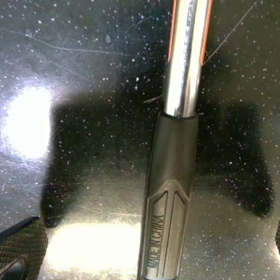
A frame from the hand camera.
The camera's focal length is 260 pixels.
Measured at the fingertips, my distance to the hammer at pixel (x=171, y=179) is 0.9 inches.
